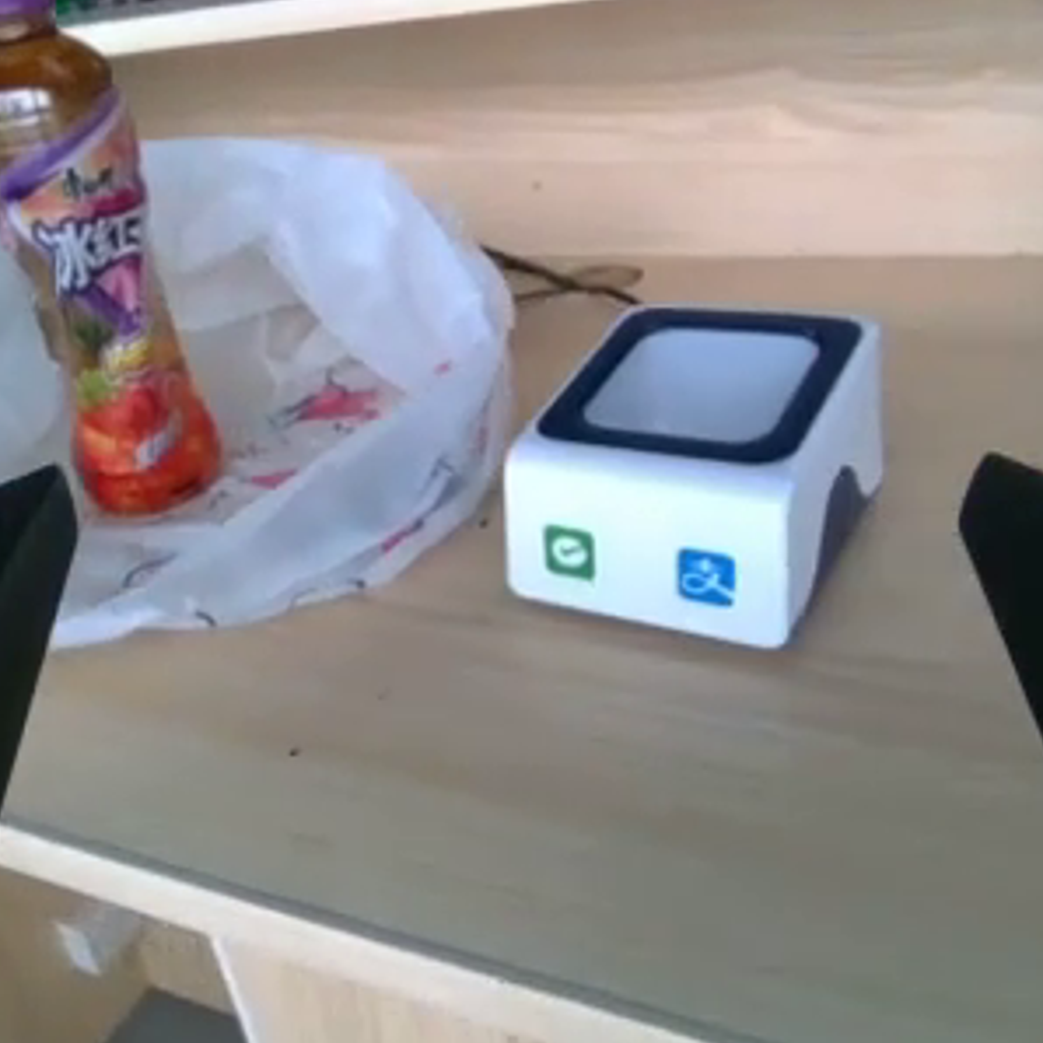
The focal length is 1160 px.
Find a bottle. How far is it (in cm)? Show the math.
Pixel: (89, 260)
Edges: (18, 260), (144, 218)
Size in the image = sqrt((144 - 18)^2 + (260 - 218)^2) = 133 px
True size: about 5.2 cm
Distance from the camera = focal length * true size / size in the image = 1160 * 5.2 / 133 = 45.4 cm
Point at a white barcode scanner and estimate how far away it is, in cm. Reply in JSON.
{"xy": [705, 474], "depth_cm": 34.6}
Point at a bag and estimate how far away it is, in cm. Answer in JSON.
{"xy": [344, 491], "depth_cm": 42.8}
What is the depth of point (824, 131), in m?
0.620
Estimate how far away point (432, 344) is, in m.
0.540
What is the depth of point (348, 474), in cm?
43.2
